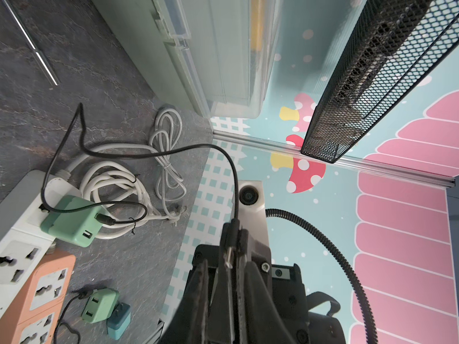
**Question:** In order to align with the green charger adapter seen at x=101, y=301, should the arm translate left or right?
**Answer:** It's left for the green charger adapter seen at x=101, y=301.

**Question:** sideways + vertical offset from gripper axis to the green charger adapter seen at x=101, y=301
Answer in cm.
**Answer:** To line the gripper up with the green charger adapter seen at x=101, y=301 in its own frame, it should move 20.5 cm to the left and 24.7 cm down.

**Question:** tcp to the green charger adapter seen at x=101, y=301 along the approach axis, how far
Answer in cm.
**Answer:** 13.0 cm along the approach axis.

